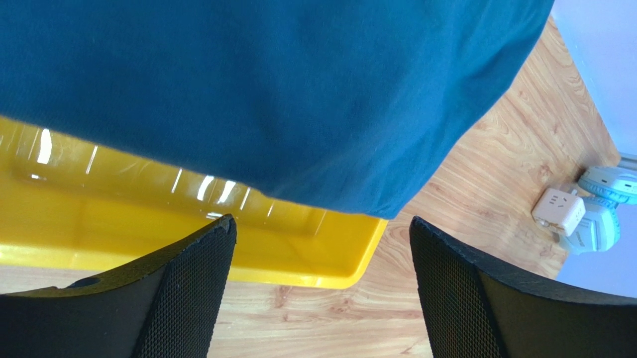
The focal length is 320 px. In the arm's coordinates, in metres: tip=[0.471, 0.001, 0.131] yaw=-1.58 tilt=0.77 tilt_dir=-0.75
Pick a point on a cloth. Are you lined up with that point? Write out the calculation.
Cloth: at (308, 98)
Spot straight below the gripper: (235, 163)
Offset right in the image ≈ -0.010 m (measured in the arm's xy plane; from this camera angle, the point appears right of the landing spot)
Offset up in the image ≈ 0.057 m
Image right, in the arm's axes = (cos(yaw), sin(yaw)) = (cos(-1.58), sin(-1.58)) = (-0.009, -1.000)
Image up, in the arm's axes = (-sin(yaw), cos(yaw)) = (1.000, -0.009)
Move = offset right * image right + offset up * image up = -0.010 * (-0.009, -1.000) + 0.057 * (1.000, -0.009) = (0.057, 0.009) m
Target = tip + move = (0.471, 0.001) + (0.057, 0.009) = (0.528, 0.010) m
Distance to move = sqrt(0.057^2 + 0.009^2) = 0.058 m
Lined up (within 0.02 m)? 0.058 >= 0.02, so no
